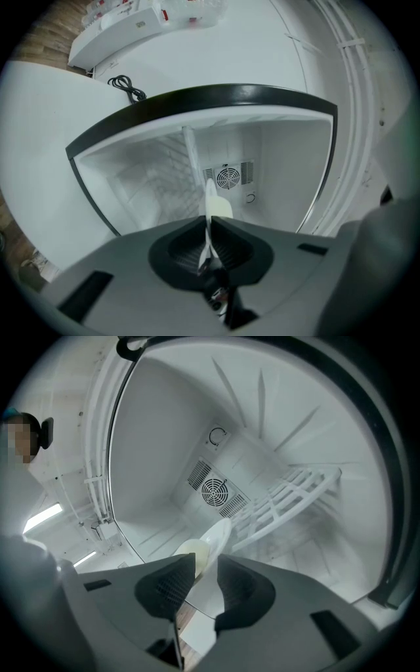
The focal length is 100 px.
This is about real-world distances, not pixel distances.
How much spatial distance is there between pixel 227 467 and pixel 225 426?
0.335ft

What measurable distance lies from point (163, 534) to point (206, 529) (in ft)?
0.48

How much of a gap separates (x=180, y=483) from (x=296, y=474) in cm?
31.4

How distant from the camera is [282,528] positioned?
0.739 ft

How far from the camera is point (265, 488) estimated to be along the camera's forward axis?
0.22 metres

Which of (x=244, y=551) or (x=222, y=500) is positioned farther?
(x=244, y=551)

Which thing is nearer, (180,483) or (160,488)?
(160,488)

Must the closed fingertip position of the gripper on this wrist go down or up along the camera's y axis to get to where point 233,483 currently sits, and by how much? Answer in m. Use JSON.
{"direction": "up", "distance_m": 0.108}

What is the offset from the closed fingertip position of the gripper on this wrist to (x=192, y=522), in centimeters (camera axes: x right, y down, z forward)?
(-5.0, 1.4, 26.2)

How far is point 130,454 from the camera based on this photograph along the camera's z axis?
5.56 inches

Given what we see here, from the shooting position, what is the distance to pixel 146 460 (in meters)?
0.18

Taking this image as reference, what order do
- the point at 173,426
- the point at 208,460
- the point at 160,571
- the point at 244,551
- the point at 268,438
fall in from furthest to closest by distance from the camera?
the point at 244,551, the point at 208,460, the point at 173,426, the point at 268,438, the point at 160,571

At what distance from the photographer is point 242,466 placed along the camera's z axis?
22.3 centimetres

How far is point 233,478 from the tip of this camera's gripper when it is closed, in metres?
0.20

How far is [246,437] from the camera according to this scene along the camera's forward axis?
0.628 ft

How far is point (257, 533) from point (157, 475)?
10.22 inches

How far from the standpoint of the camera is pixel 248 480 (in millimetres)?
229

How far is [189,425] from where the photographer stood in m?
0.18

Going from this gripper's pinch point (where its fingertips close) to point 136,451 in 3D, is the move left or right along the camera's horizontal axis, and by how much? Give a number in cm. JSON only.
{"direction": "left", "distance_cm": 12.4}

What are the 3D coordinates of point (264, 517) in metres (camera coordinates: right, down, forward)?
(0.068, 0.015, 0.110)

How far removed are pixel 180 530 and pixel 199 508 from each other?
0.10m

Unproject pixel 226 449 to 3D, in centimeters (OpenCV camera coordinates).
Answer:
(4.7, -13.7, 22.4)

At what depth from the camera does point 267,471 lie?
0.20 m

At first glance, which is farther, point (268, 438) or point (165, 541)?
point (165, 541)

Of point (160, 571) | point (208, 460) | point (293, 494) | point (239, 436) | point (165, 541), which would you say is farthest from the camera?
point (165, 541)

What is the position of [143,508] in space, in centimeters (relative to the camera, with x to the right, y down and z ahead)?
(-20.9, 1.0, 28.8)

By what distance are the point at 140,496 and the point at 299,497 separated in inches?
12.86
